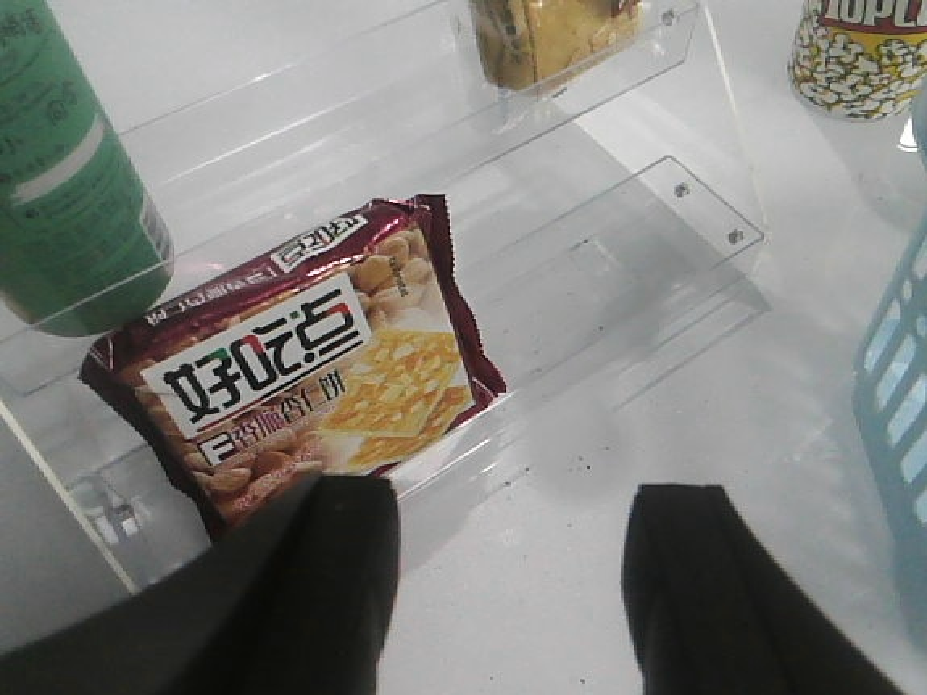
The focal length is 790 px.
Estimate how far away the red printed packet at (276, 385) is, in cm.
30.8
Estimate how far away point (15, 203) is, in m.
0.250
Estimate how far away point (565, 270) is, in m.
0.461
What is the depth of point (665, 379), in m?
0.420
